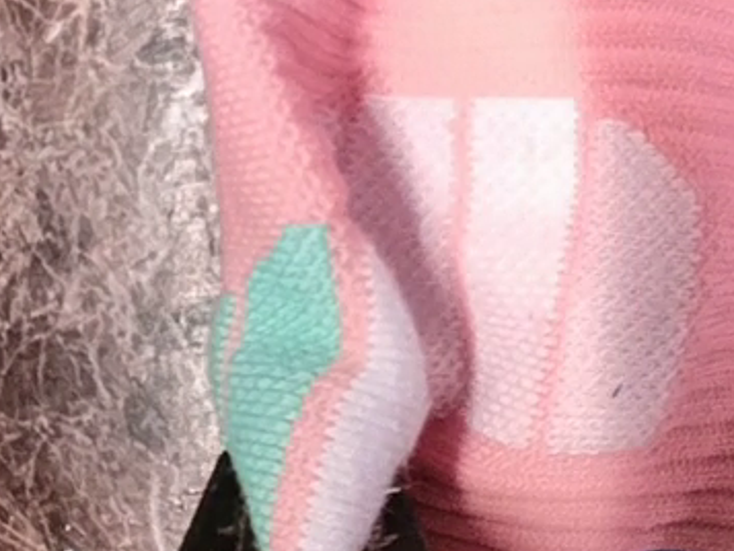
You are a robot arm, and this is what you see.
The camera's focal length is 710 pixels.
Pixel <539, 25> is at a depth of 7.7 centimetres.
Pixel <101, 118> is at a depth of 9.9 centimetres.
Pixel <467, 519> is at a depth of 8.4 centimetres.
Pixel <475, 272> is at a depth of 8.0 centimetres.
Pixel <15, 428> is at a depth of 10.6 centimetres.
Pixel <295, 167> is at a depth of 7.0 centimetres.
